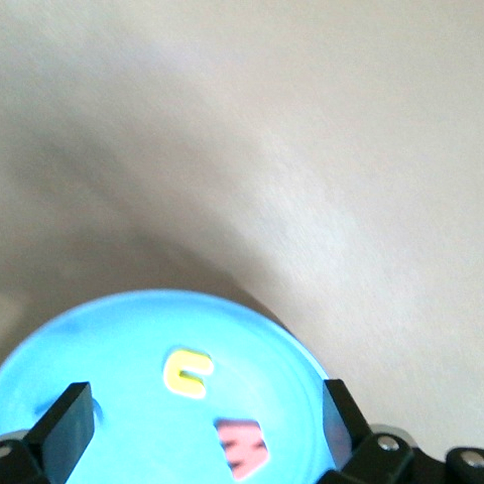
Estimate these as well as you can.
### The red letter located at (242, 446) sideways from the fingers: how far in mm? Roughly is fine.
right by 16

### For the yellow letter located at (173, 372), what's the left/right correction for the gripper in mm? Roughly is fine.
left by 21

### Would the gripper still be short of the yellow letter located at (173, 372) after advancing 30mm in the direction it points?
yes

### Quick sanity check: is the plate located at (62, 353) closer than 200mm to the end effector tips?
yes

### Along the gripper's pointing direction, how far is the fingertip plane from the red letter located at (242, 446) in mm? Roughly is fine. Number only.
51

